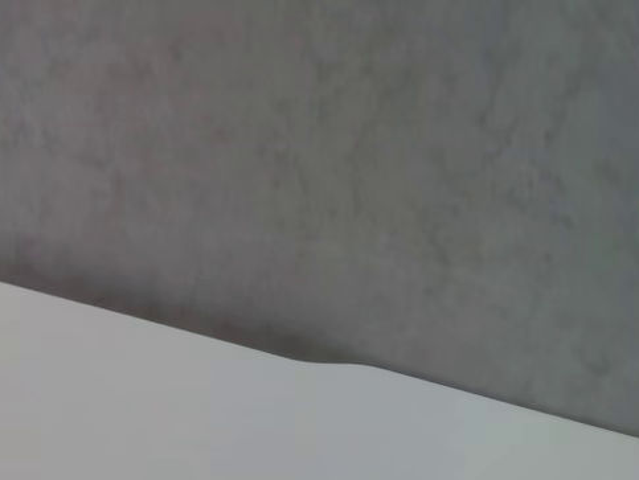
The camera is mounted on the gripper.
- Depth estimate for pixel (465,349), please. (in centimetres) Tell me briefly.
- Relative to the camera, pixel (465,349) sits at a depth of 54.6 centimetres.
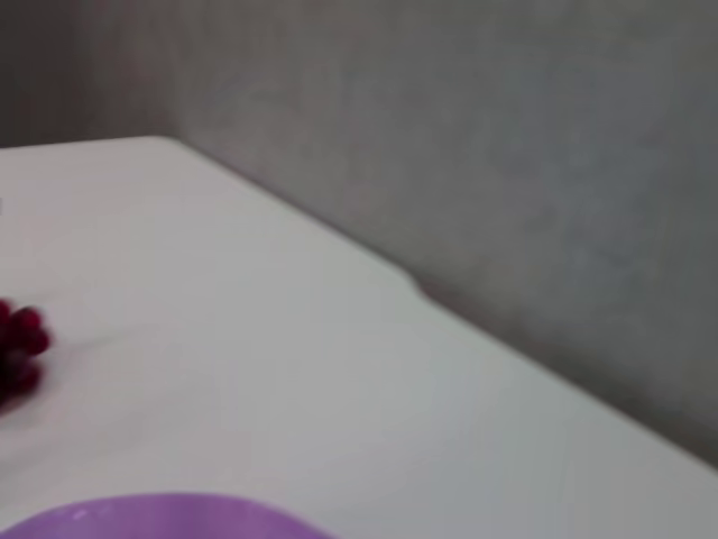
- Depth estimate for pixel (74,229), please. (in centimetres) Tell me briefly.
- Relative to the camera, pixel (74,229) sits at a depth of 62.5 centimetres.
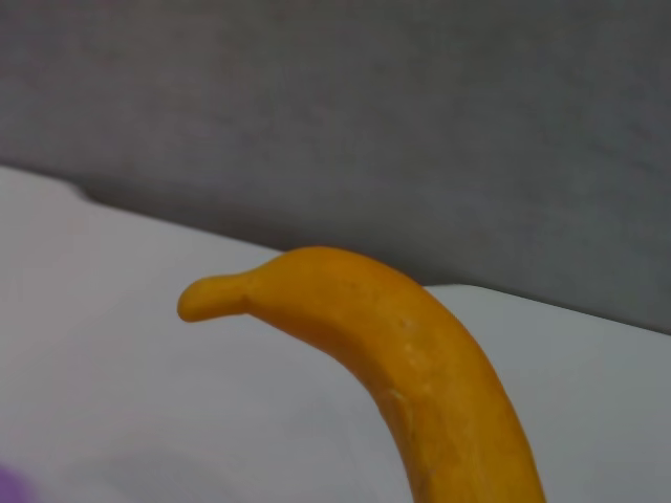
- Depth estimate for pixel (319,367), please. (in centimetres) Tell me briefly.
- Relative to the camera, pixel (319,367) sits at a depth of 44.6 centimetres.
